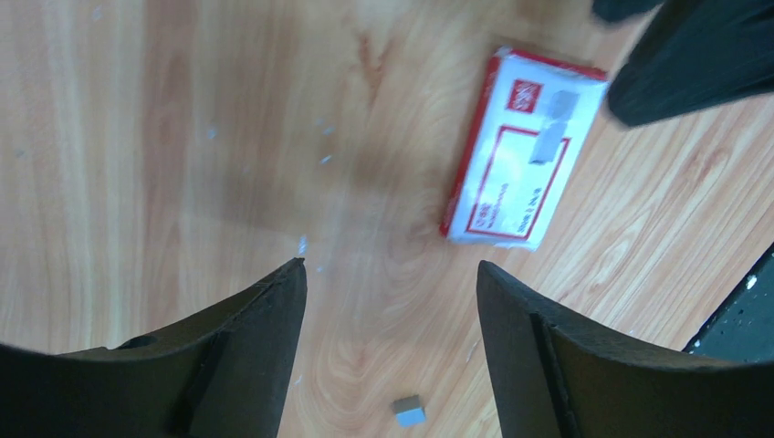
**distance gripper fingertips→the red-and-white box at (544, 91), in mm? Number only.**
82

